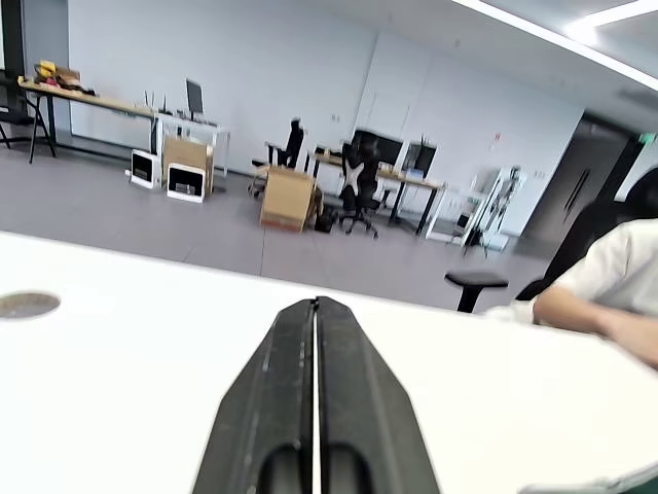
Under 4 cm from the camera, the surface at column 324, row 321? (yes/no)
No.
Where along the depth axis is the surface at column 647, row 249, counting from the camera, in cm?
68
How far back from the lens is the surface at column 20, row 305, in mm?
281
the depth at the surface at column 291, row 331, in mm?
73
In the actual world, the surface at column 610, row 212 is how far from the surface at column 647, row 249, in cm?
25
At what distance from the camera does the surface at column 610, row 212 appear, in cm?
88
